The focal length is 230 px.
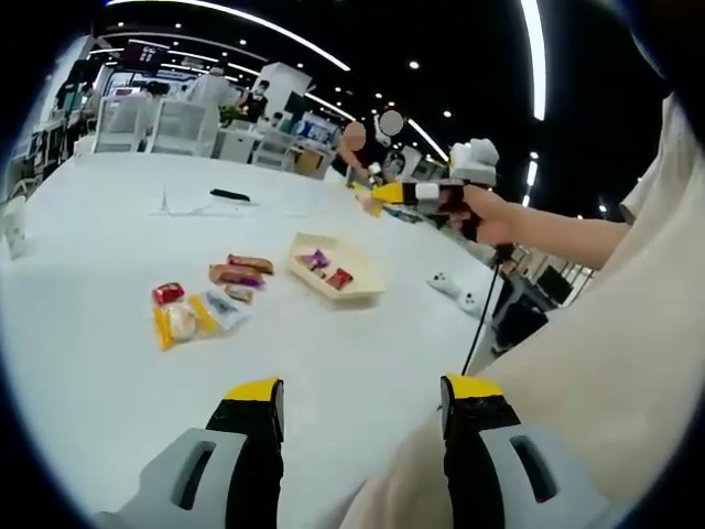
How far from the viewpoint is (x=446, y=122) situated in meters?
4.004

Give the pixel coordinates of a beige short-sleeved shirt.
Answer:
(617, 331)

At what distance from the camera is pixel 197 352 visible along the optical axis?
0.198 meters

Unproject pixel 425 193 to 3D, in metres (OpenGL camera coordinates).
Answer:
(0.092, 0.105, -0.298)

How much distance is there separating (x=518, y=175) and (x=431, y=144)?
214.9 cm

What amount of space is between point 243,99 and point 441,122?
3.952m

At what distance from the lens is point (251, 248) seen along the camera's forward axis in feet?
1.353

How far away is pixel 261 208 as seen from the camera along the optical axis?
0.591 metres

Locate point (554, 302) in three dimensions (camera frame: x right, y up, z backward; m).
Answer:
(2.928, -0.475, -2.545)

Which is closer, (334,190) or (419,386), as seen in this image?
(419,386)

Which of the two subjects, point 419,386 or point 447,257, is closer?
point 419,386

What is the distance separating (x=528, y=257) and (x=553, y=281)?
7.681 ft

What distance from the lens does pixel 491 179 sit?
0.275 meters

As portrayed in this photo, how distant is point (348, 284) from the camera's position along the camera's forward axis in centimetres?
44.9

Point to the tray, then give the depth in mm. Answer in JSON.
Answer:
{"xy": [338, 268], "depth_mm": 492}

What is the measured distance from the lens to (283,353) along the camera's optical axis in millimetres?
261

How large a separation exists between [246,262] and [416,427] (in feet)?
1.148

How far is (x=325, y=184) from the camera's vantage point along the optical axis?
1.320 meters
